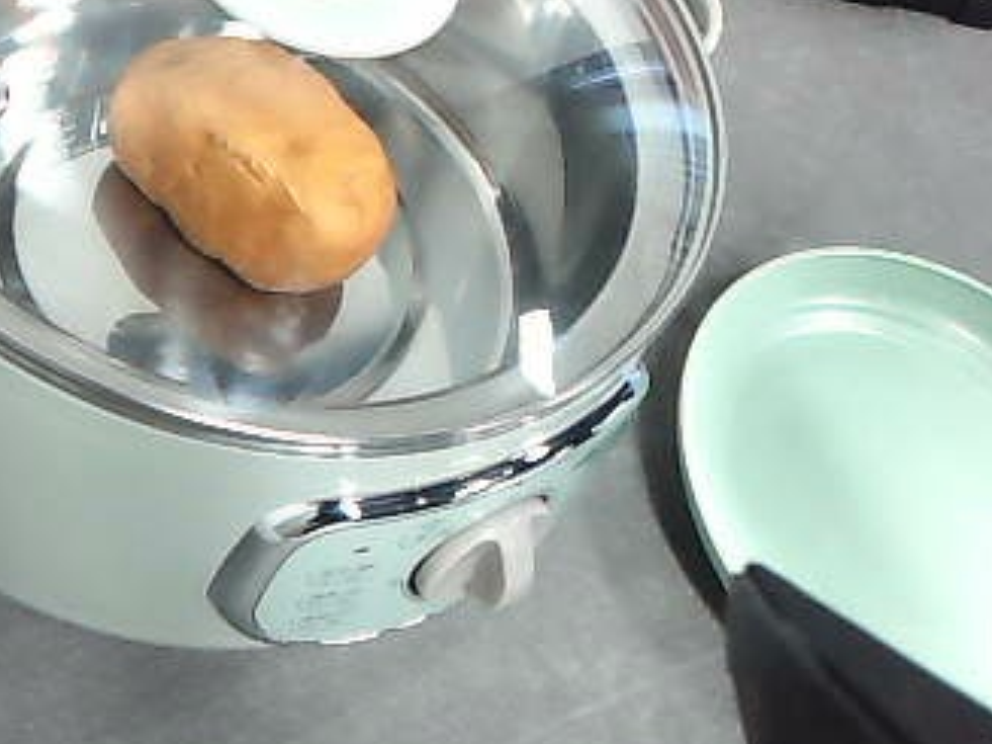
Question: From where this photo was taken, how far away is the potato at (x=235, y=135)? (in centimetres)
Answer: 38.3 centimetres

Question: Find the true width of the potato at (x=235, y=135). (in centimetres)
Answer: 6.1 centimetres

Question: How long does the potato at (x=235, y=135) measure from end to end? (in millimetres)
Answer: 90 millimetres

